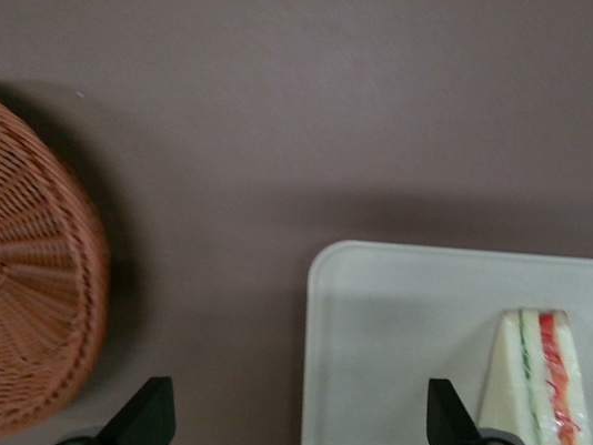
distance from fingertips to the sandwich ... 218 mm
left or right from the fingertips to the cream tray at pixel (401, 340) ... right
the reddish-brown wicker basket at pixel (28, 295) side relative to gripper (left/right) ... left
the cream tray forward offset from the gripper tips along the gripper's axis ... 183 mm
the reddish-brown wicker basket ahead of fingertips along the gripper's axis ... 191 mm
